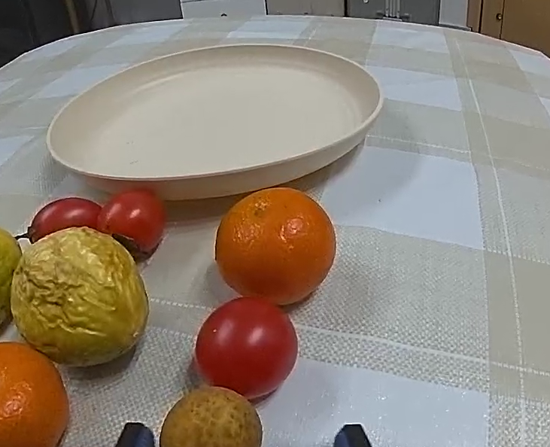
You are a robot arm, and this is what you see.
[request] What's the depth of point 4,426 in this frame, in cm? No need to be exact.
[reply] 10
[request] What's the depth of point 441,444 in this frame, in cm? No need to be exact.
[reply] 12
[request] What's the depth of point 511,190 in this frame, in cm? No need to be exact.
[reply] 24
